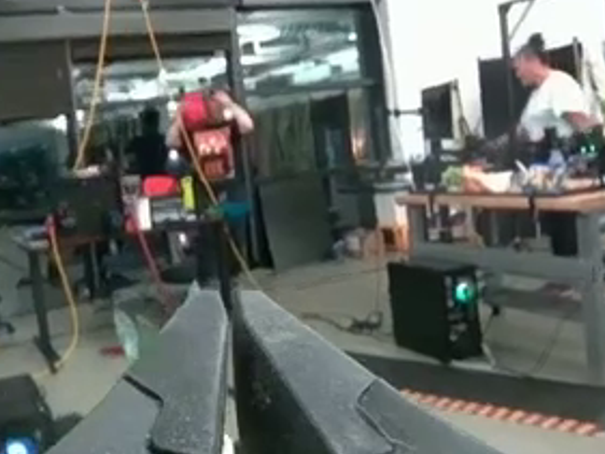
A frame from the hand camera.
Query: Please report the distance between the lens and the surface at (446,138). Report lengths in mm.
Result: Close to 4653 mm.
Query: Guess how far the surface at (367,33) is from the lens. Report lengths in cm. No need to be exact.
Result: Roughly 611 cm.
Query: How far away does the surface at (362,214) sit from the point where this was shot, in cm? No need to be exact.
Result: Around 626 cm.
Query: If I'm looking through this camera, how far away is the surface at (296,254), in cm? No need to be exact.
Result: Estimated at 607 cm.
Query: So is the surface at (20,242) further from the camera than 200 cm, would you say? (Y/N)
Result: Y
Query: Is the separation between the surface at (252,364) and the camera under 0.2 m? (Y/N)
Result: Y
